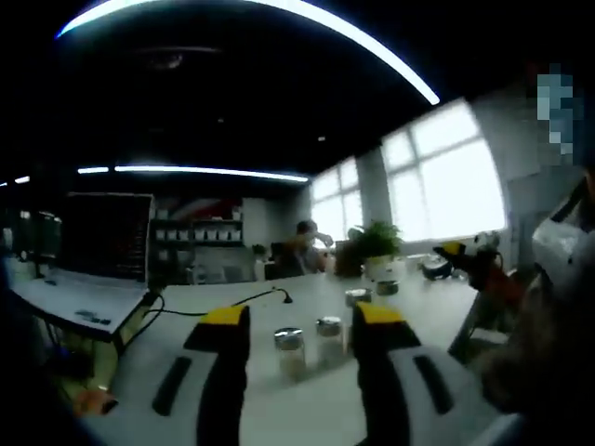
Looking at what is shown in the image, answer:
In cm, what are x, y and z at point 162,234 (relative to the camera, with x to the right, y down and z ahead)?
(-372.3, 35.1, 417.1)

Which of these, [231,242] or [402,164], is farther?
[231,242]

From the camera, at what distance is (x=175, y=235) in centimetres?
435.9

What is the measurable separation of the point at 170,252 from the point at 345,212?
14.500 ft

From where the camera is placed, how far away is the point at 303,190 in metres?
5.500

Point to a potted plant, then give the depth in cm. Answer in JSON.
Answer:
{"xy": [376, 244], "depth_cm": 113.5}

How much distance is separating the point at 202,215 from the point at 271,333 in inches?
208.20

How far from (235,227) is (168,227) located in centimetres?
194.6

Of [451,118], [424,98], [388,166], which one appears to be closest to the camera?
[451,118]

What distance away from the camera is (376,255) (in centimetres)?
115.8

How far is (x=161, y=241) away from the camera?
4.107 m

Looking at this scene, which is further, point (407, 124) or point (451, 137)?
point (407, 124)

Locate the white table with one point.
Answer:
(279,409)

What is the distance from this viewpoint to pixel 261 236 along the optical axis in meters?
5.616

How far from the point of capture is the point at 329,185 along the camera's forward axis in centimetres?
443.8

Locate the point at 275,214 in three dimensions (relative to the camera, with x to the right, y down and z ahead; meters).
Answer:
(-0.856, -0.226, 6.083)

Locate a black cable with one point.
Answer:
(256, 297)

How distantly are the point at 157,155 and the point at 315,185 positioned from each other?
12.708 ft

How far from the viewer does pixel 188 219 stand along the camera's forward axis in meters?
4.682

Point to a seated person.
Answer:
(307, 244)

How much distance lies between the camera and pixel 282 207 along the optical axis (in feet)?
20.694

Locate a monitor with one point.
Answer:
(107, 237)
